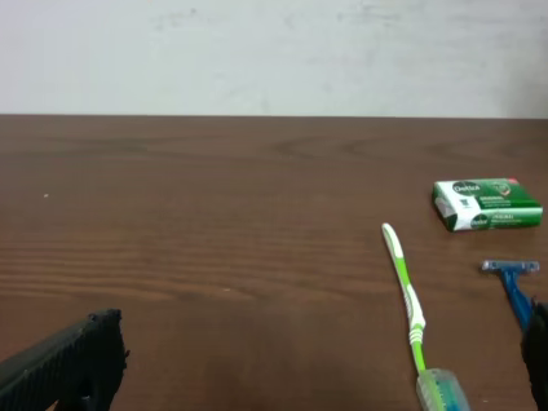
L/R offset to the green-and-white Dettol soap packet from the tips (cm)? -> 15.9 to the right
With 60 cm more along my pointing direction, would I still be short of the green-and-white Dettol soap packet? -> no
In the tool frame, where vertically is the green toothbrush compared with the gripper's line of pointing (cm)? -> 14.7 down
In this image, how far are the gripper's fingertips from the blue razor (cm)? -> 29.2
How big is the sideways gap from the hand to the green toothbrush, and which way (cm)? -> 7.3 to the right
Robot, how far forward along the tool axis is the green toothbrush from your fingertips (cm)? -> 9.9
